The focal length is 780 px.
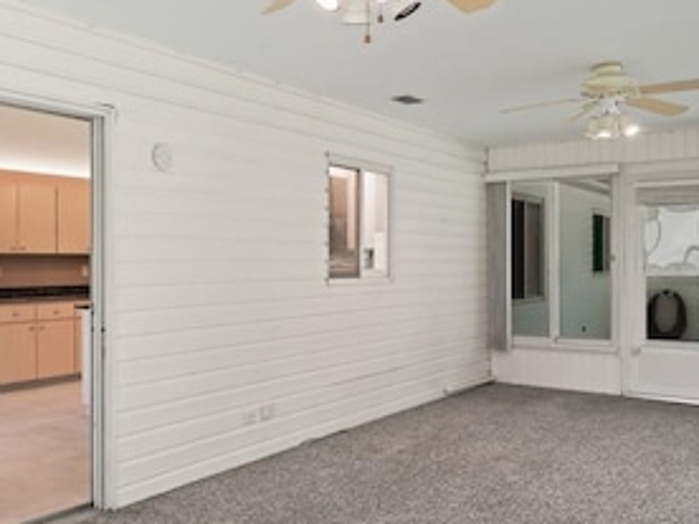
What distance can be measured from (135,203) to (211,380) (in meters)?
1.24

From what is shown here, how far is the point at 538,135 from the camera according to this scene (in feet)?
25.5

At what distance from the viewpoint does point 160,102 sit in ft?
14.8

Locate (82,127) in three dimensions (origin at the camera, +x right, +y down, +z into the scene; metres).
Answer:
(-2.42, -1.21, 6.96)

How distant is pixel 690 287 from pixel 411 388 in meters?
2.86

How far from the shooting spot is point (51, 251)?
8405 millimetres

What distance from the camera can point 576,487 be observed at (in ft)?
15.3

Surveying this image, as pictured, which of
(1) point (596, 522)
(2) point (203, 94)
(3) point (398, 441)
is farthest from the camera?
(3) point (398, 441)

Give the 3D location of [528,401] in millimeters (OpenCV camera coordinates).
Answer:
(1656, 1302, 7418)

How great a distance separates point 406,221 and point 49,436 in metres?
3.45

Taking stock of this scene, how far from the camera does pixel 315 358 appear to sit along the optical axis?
5841mm

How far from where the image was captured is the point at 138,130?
434 cm

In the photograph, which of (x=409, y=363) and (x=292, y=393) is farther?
(x=409, y=363)

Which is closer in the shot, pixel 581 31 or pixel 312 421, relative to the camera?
pixel 581 31

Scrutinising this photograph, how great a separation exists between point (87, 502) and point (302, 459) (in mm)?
1492

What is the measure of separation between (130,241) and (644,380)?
543 cm

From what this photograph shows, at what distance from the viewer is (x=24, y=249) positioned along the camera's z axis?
809cm

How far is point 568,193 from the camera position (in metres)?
8.39

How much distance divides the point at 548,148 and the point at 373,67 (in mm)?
3667

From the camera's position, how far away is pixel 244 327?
513 cm

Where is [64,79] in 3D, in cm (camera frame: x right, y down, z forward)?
(-146, -93, 395)

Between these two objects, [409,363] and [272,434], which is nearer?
[272,434]

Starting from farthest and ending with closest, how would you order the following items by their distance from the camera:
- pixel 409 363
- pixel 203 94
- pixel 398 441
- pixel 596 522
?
pixel 409 363 → pixel 398 441 → pixel 203 94 → pixel 596 522
